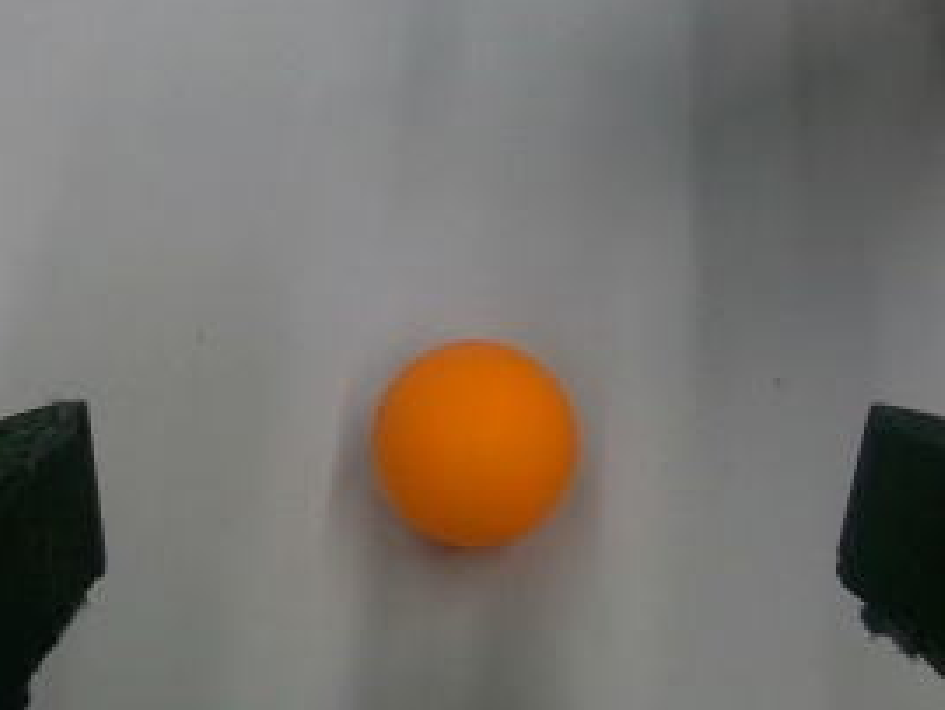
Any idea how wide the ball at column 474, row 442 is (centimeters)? 3.8 cm.
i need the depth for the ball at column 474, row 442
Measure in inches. 5.1 in.
